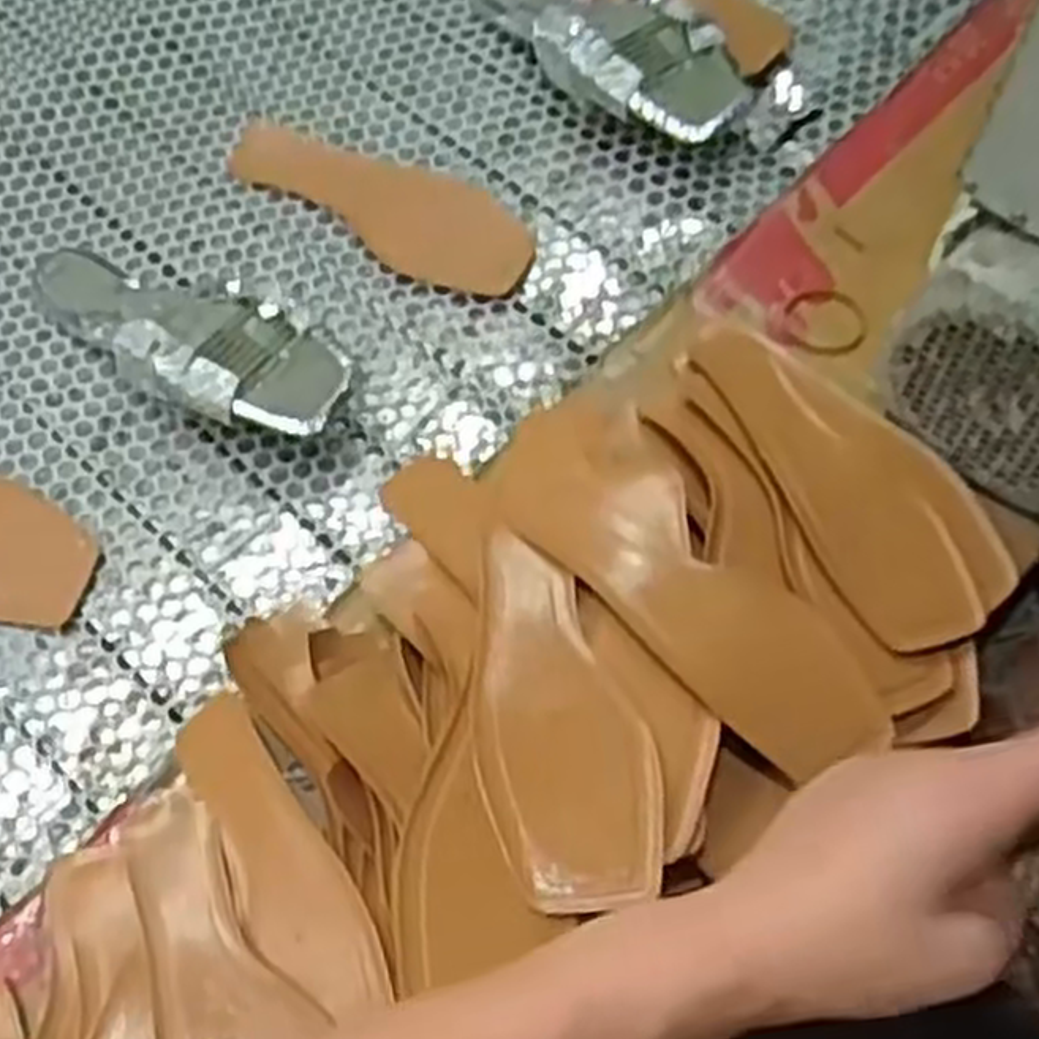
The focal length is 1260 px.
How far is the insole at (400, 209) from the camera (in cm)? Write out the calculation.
Endpoints: (229, 155), (531, 264)
Actual size ≈ 20.8 cm
Size in the image = √((531 − 229)² + (264 − 155)²) = 321 px
Depth = focal length × actual size ÷ size in the image = 1260 × 20.8 ÷ 321 = 81.6 cm
